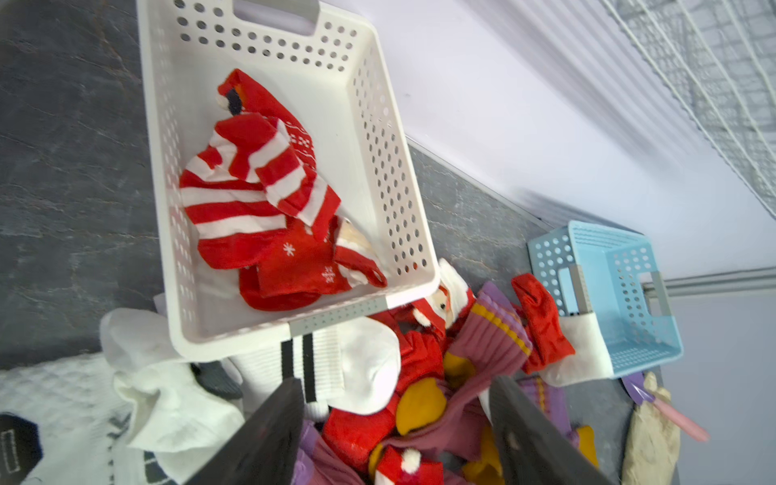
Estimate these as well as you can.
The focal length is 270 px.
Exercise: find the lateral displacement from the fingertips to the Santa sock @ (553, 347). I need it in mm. 215 mm to the right
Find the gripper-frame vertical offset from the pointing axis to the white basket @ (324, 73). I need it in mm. 108 mm up
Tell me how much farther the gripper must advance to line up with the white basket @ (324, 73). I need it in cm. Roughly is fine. 33 cm
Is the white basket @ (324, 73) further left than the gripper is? Yes
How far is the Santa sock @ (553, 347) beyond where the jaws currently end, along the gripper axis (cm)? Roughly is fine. 20 cm
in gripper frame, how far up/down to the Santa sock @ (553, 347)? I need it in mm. 195 mm down
